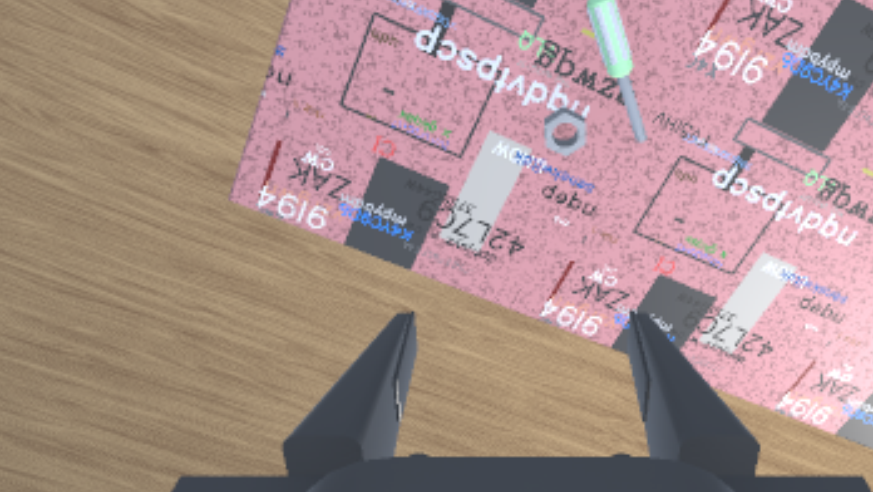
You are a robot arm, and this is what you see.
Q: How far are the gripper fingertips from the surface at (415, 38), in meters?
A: 0.294
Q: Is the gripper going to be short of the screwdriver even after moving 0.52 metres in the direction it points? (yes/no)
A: No
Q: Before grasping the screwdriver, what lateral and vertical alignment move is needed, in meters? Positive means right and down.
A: (0.055, -0.006)
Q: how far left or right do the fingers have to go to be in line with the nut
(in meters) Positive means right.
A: 0.029
